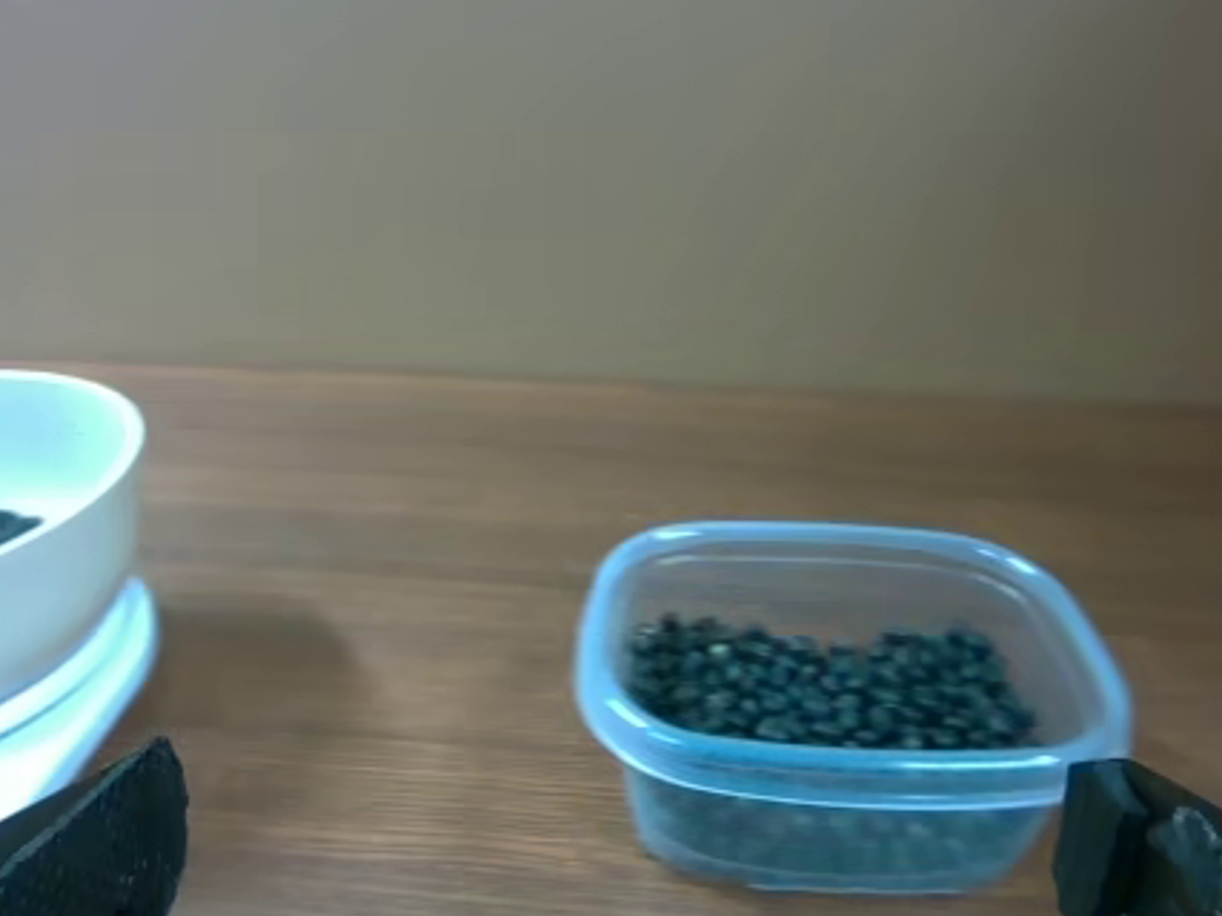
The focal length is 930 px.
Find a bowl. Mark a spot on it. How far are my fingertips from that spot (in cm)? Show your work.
Where the fingertips would meet: pixel (635, 802), depth ≈ 9.5 cm
Bowl: pixel (771, 817), depth ≈ 25.8 cm
Forward = object depth − fingertip depth = 25.8 − 9.5 = 16.3 cm
Right of the fingertips ≈ 3.7 cm
Down from the fingertips ≈ 6.4 cm
Distance = √(forward² + right² + down²) = √(16.3² + 3.7² + 6.4²) = 17.9 cm
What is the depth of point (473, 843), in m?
0.303
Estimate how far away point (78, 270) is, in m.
0.610
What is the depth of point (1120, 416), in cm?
60.9
